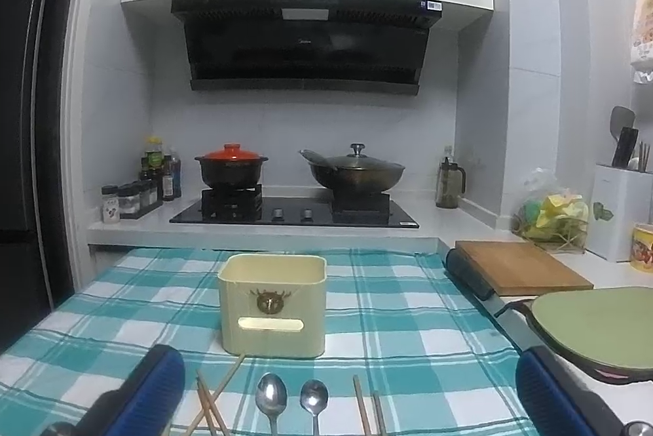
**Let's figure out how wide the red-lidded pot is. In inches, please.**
~8.0 inches

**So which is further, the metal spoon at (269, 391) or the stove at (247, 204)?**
The stove

